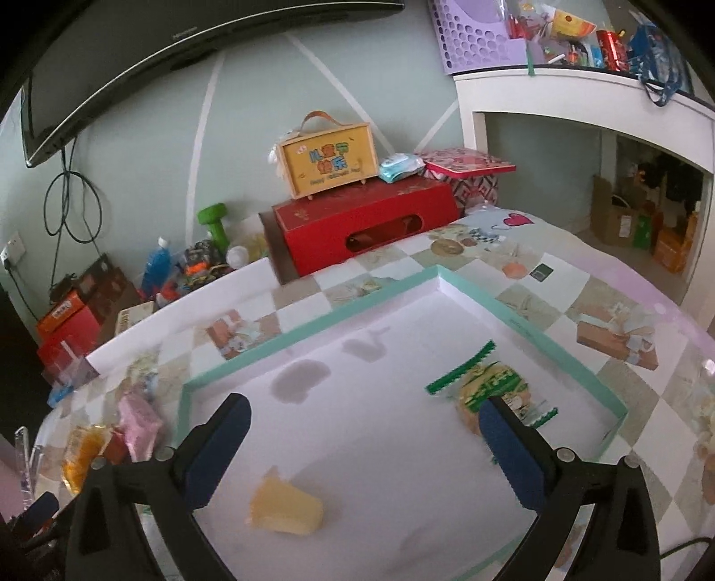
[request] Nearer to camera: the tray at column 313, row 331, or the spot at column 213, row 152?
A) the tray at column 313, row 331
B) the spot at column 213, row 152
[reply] A
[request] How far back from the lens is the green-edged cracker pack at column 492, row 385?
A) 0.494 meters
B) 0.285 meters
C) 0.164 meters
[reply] C
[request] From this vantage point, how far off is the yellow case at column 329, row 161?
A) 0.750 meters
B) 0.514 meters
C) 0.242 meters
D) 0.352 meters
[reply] B
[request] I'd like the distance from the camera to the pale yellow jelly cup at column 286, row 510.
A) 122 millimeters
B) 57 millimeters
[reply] A
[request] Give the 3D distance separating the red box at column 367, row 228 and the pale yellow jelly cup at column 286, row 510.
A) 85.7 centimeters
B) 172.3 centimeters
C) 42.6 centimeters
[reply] C
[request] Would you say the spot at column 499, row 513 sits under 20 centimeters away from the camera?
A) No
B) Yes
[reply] B
